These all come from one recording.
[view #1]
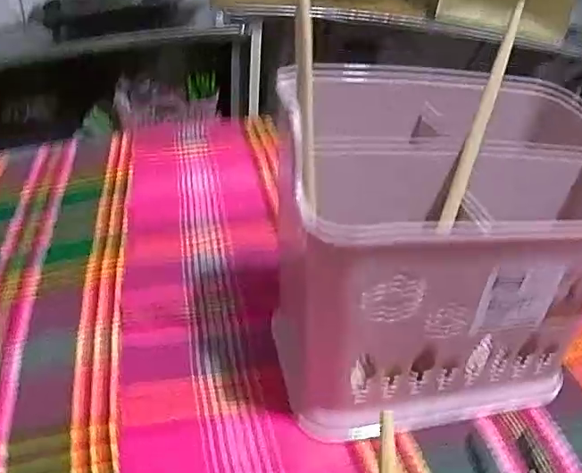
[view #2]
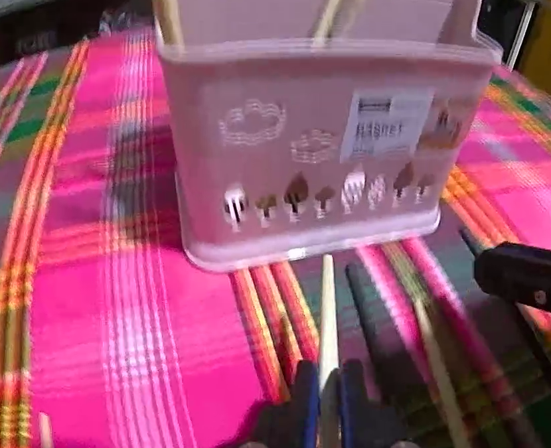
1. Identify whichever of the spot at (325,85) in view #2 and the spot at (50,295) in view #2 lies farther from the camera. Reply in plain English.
Between the spot at (325,85) in view #2 and the spot at (50,295) in view #2, the greater distance from the camera belongs to the spot at (50,295) in view #2.
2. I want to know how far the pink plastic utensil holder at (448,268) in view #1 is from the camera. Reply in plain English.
The camera sees the pink plastic utensil holder at (448,268) in view #1 at a depth of 200mm.
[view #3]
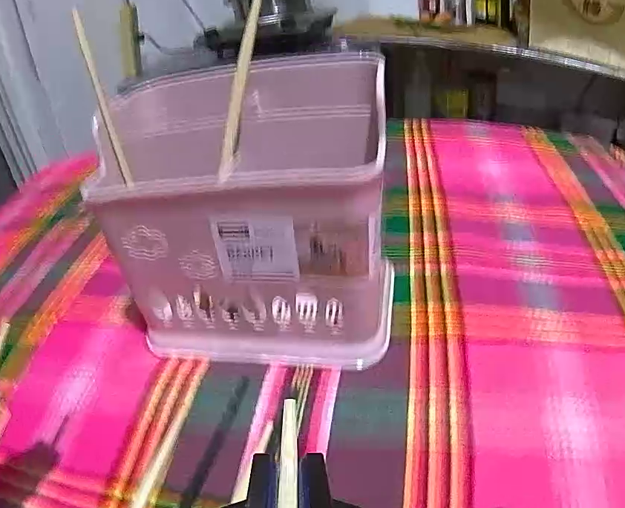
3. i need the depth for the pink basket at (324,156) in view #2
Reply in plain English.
The pink basket at (324,156) in view #2 sits 173mm from the camera.
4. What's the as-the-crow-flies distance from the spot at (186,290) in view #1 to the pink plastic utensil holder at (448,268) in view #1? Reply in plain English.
The straight-line distance between the spot at (186,290) in view #1 and the pink plastic utensil holder at (448,268) in view #1 is 180mm.
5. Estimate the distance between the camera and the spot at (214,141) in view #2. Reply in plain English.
The depth at the spot at (214,141) in view #2 is 154mm.
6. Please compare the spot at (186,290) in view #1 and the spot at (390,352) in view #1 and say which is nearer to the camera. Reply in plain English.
Between the spot at (186,290) in view #1 and the spot at (390,352) in view #1, the one more in the foreground is the spot at (390,352) in view #1.
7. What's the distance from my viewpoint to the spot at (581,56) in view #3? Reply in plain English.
Relative to the camera, the spot at (581,56) in view #3 sits at a depth of 890mm.
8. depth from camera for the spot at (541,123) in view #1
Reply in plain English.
The z-distance from the camera to the spot at (541,123) in view #1 is 270mm.
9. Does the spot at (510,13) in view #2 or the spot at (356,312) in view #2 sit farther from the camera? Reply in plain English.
Of the spot at (510,13) in view #2 and the spot at (356,312) in view #2, the more remote from the camera is the spot at (510,13) in view #2.
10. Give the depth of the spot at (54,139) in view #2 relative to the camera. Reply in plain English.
Seen from the camera, the spot at (54,139) in view #2 lies at a depth of 282mm.
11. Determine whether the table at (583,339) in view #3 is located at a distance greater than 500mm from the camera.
No
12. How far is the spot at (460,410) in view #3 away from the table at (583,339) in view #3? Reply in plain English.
The 3D distance between the spot at (460,410) in view #3 and the table at (583,339) in view #3 comes to 97mm.
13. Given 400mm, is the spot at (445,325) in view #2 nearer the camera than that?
Yes
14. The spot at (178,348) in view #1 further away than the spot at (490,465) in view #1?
Yes
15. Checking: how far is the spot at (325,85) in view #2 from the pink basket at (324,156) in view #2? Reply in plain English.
The spot at (325,85) in view #2 and the pink basket at (324,156) in view #2 are 36mm apart.
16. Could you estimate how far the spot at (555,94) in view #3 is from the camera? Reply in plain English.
The image puts the spot at (555,94) in view #3 at a depth of 1224mm.
